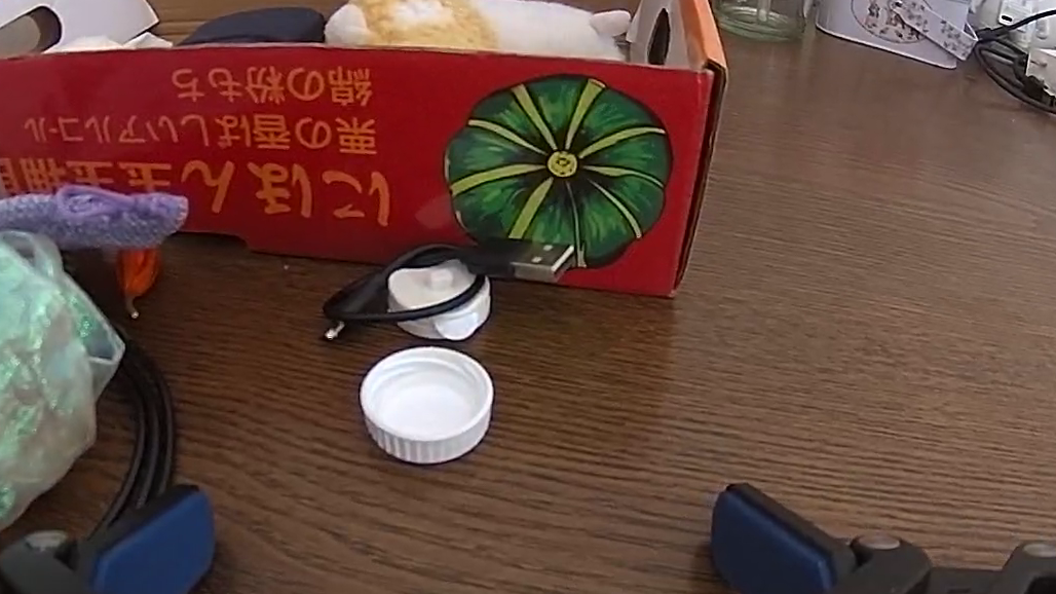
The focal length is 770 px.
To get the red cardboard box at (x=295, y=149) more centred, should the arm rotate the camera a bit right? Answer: no
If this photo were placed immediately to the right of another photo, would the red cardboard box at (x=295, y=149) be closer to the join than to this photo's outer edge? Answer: yes
